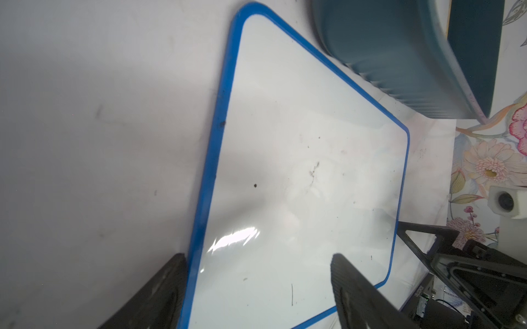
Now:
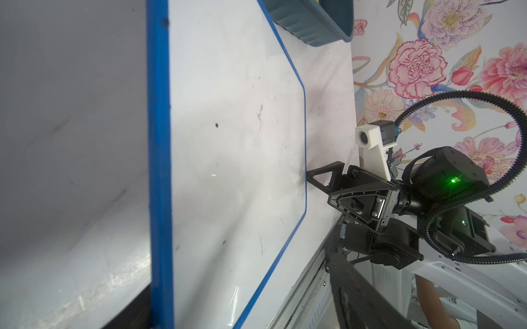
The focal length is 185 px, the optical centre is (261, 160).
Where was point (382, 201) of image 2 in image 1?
moved
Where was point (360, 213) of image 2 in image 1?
[489, 305]
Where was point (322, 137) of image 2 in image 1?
[419, 185]
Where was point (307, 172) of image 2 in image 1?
[399, 222]
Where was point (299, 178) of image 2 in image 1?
[390, 229]
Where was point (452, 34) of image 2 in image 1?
out of view
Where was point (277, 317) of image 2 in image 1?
out of view
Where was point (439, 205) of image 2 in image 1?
moved
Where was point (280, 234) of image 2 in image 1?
hidden
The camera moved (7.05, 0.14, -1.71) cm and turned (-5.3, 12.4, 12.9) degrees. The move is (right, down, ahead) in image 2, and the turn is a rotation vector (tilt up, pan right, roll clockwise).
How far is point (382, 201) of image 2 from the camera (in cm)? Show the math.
Same point in image 1: it moved, so can't triangulate
Estimated depth ≈ 25.2 cm
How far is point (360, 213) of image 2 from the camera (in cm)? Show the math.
Same point in image 1: (489, 305)
Lens distortion: small, but non-square pixels can throw off triangulation
Estimated depth ≈ 26.9 cm
